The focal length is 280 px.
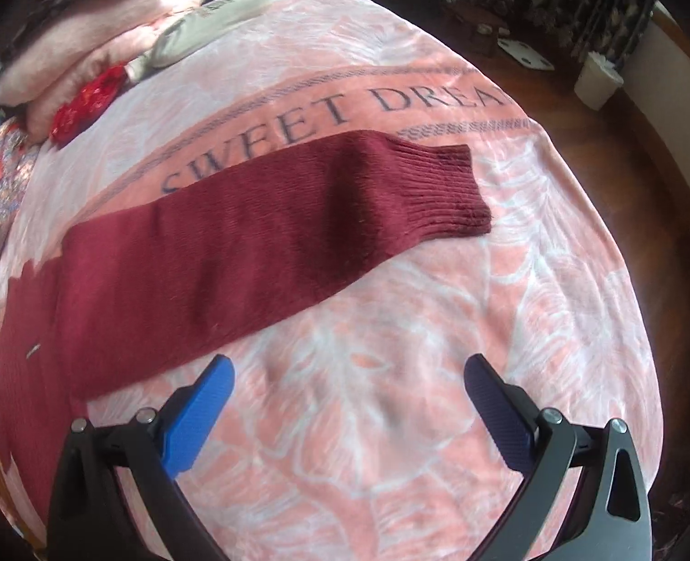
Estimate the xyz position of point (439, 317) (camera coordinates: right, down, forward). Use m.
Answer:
(0.057, 0.022, 0.161)

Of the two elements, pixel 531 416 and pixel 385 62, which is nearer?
pixel 531 416

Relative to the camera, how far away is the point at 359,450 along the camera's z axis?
14.4 centimetres

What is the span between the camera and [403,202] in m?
0.17

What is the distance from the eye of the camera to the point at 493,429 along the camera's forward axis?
0.257 feet

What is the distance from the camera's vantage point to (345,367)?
0.517 feet

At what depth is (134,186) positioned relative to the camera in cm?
21.5

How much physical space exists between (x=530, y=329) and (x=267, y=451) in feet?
0.62

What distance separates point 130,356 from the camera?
0.542 feet

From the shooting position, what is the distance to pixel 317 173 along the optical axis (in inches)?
7.26

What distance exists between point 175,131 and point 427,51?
31.6 centimetres

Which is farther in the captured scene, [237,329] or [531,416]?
[237,329]

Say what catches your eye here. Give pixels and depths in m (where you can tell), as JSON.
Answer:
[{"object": "wooden floor", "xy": [644, 187]}, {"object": "bedspread", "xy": [393, 437], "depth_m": 0.144}, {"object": "ribbed cuff", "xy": [443, 191], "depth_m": 0.174}]

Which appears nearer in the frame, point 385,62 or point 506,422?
point 506,422

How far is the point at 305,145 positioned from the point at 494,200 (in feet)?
0.49

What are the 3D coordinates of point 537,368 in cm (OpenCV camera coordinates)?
(12.8, 5.9, 14.7)

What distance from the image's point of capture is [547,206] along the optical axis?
0.18 metres

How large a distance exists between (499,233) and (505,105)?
0.564 feet
